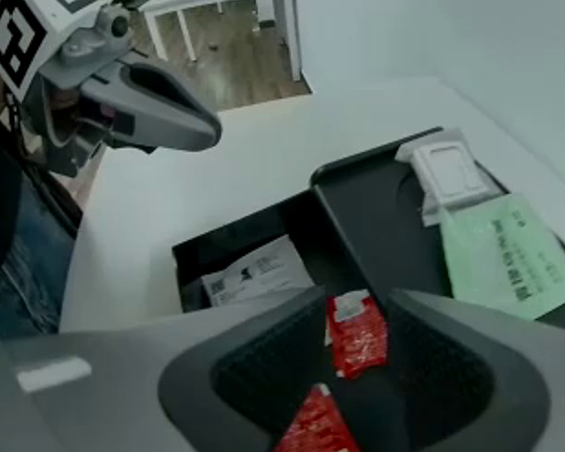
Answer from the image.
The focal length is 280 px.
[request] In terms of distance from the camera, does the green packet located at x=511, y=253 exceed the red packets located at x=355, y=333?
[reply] No.
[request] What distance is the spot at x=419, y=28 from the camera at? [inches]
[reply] 16.5
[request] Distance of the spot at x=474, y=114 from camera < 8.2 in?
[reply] No.
